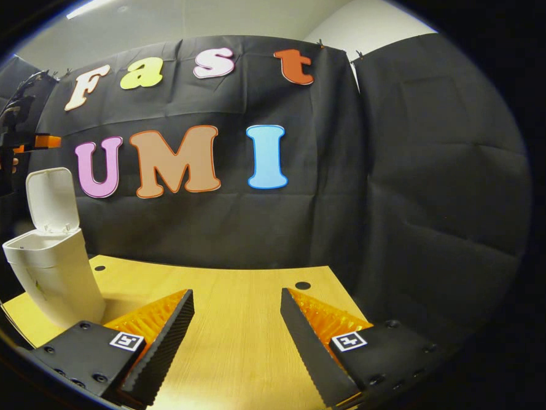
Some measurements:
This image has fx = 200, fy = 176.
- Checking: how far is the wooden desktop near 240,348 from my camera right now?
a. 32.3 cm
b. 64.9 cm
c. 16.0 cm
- a.
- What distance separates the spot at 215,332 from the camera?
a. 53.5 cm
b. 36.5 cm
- b.
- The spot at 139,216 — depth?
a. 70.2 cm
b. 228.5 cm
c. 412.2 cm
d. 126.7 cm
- a.
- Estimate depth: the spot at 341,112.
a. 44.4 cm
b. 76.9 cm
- b.
